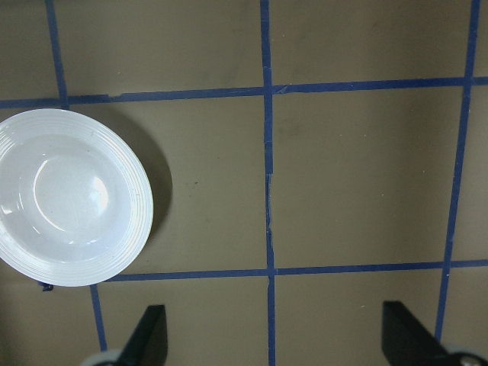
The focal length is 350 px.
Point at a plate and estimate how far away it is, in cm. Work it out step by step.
Pixel: (72, 197)
Endpoints: (76, 113), (76, 286)
Size in the image = 286 - 113 = 173 px
Actual size ≈ 21.7 cm
Distance = focal length × actual size / size in the image = 350 × 21.7 / 173 = 43.9 cm
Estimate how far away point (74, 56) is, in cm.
41.5
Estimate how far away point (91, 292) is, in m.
0.492
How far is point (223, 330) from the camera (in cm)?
50.6
